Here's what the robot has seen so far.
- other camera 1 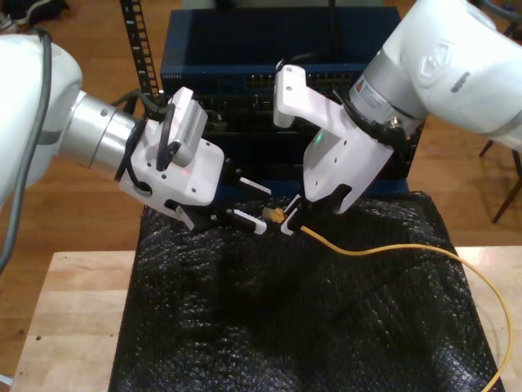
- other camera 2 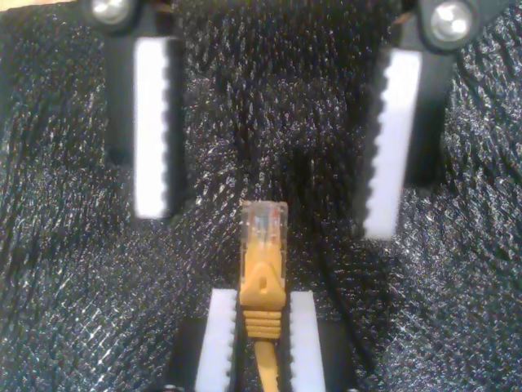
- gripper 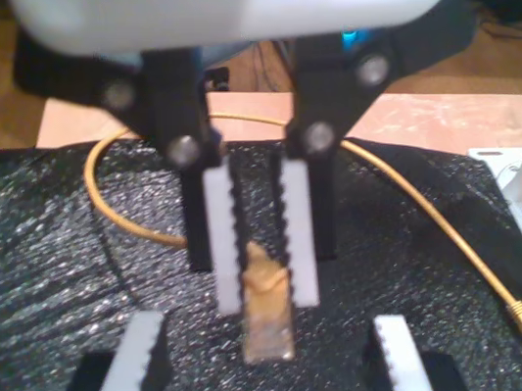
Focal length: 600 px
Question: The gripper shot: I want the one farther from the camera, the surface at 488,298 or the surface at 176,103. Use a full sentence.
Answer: Between the surface at 488,298 and the surface at 176,103, the object deeper in the scene is the surface at 488,298.

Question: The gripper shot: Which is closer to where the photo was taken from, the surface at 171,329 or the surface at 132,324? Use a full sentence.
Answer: Between the surface at 171,329 and the surface at 132,324, the one that comes first in depth is the surface at 132,324.

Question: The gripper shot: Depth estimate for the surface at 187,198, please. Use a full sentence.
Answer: The surface at 187,198 appears at a camera distance of 14.5 cm.

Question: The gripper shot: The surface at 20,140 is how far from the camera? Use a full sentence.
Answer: Looking through the camera, the surface at 20,140 is about 167.7 cm away.

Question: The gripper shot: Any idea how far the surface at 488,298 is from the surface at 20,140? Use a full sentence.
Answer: The surface at 20,140 lies at a distance from the surface at 488,298 of about 148.1 cm.

